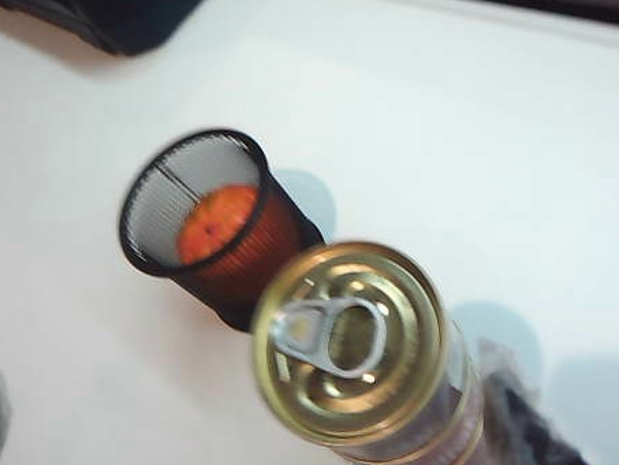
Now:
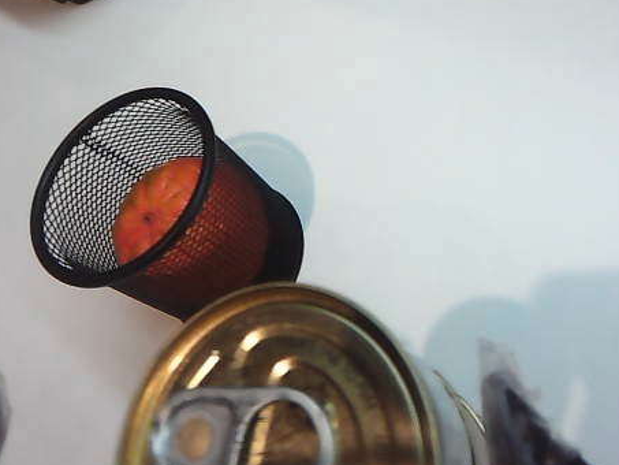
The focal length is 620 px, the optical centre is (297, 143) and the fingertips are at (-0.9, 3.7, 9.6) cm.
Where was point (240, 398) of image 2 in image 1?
[327, 304]
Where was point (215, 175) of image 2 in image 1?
[267, 197]
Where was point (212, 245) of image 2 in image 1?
[258, 254]
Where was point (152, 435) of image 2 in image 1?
[271, 328]
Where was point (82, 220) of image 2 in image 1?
[153, 228]
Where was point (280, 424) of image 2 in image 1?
[354, 320]
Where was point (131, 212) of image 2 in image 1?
[194, 224]
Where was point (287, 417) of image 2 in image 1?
[358, 316]
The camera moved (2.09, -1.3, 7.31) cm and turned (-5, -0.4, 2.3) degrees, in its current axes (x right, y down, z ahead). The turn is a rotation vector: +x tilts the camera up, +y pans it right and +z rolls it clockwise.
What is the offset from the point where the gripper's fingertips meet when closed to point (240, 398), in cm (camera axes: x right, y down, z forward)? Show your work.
Match in image 1: (327, 304)
Lens distortion: small
Corrected for the turn = (327, 304) rotated by (5, 0.4, -2.3) degrees = (336, 246)
Disparity in y = 246 - 398 = -152 px
Pixels from centre = 246 - 143 = 103 px
Depth = (focal length · move down - pixels from centre · move ahead) / disparity = (620 · (-1.3) - 103 · 7.31) / (-152) = (-806 - 752.93) / (-152) = -1558.93 / (-152) = 10.3 cm
Right of the camera = (x - centre x) · depth / focal length = (240 - 297) · 10.3 / 620 = -0.9 cm
Down from the camera = (y - centre y) · depth / focal length = (398 - 143) · 10.3 / 620 = 4.2 cm
Offset = (right, down, depth) - fingertips = (-0.9, 4.2, 10.3) - (-0.9, 3.7, 9.6) = (0.0, 0.5, 0.7) cm
Would closing now pinch that exact spot? yes
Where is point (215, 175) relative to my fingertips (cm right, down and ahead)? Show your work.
Match in image 1: (267, 197)
Lens distortion: small
Corrected for the turn = (267, 197) rotated by (5, 0.4, -2.3) degrees = (273, 144)
Disparity in x = 273 - 215 = 58 px
Pixels from centre = 273 - 297 = -24 px
Depth = (focal length · move right - pixels from centre · move ahead) / disparity = (620 · 2.09 - (-24) · 7.31) / 58 = (1295.8 - (-175.44)) / 58 = 1471.24 / 58 = 25.4 cm
Right of the camera = (x - centre x) · depth / focal length = (215 - 297) · 25.4 / 620 = -3.4 cm
Down from the camera = (y - centre y) · depth / focal length = (175 - 143) · 25.4 / 620 = 1.3 cm
Offset = (right, down, depth) - fingertips = (-3.4, 1.3, 25.4) - (-0.9, 3.7, 9.6) = (-2.5, -2.4, 15.8) cm
Would closing now pinch that exact spot? no
